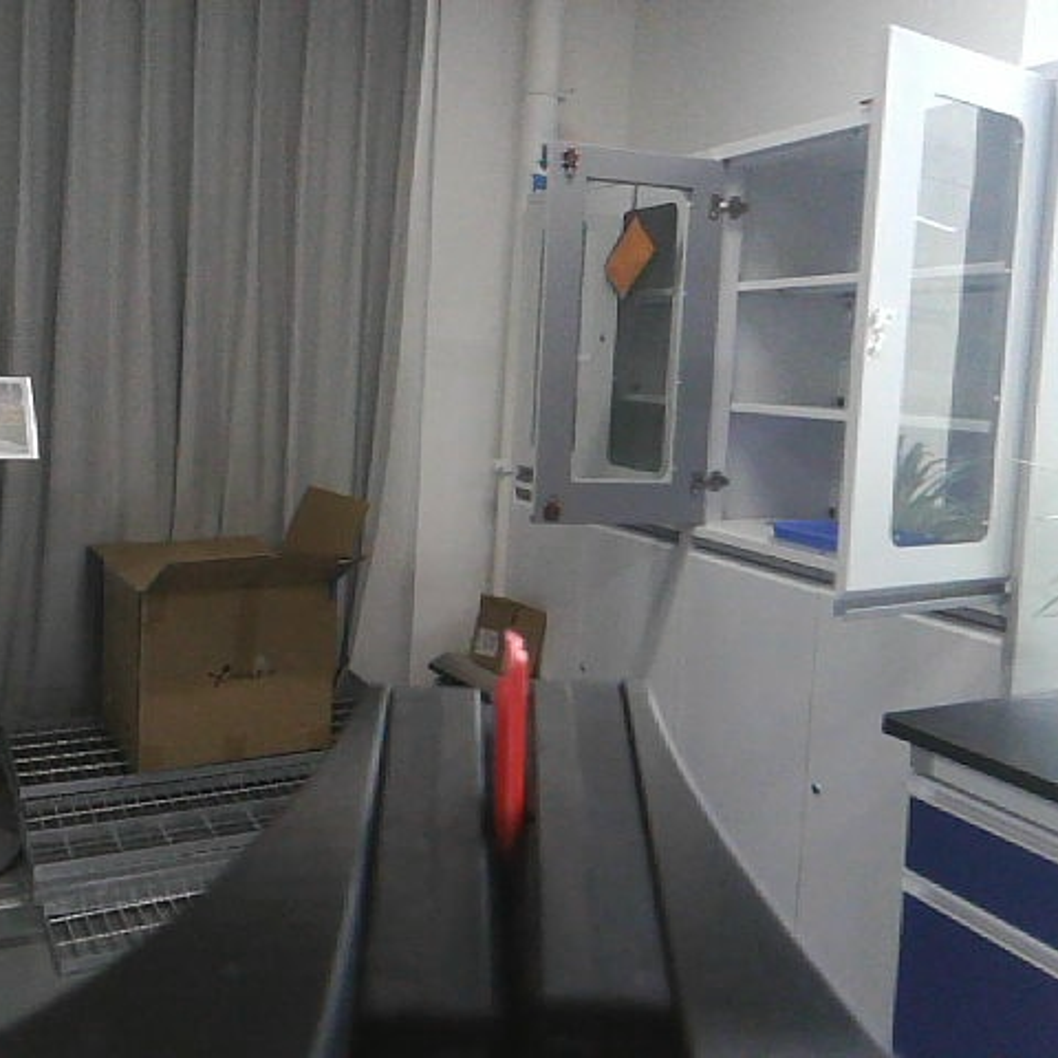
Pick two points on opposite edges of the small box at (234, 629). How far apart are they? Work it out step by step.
True size ~ 59.5 cm
Edges: (104, 641), (339, 620)
Size in pixels = sqrt((339 - 104)**2 + (641 - 620)**2) = 236 px
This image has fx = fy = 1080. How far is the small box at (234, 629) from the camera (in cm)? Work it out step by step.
Distance = focal length * true size / size in pixels = 1080 * 59.5 / 236 = 272.3 cm
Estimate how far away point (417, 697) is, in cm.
11.1
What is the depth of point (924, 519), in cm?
157.6
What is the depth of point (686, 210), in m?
2.343
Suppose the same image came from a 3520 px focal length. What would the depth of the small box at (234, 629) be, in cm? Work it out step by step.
Distance = focal length * true size / size in pixels = 3520 * 59.5 / 236 = 887.5 cm
